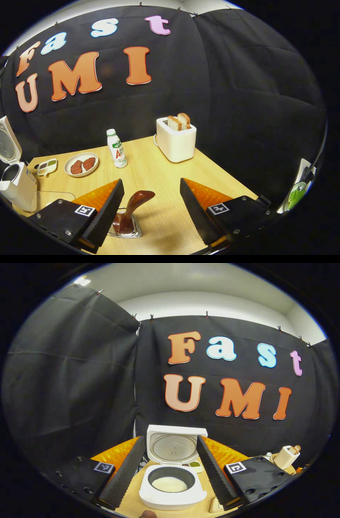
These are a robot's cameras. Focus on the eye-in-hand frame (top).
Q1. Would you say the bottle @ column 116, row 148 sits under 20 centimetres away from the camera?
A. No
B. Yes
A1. A.

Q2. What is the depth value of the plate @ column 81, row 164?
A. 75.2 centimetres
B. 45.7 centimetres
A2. B.

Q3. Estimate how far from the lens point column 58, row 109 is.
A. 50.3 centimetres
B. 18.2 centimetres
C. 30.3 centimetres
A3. A.

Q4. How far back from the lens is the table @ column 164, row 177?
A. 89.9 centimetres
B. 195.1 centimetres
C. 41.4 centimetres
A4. C.

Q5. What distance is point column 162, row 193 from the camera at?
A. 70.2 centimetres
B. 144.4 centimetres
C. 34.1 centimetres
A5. C.

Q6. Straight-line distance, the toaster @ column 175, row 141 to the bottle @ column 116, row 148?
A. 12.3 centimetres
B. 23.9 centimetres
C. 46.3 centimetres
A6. B.

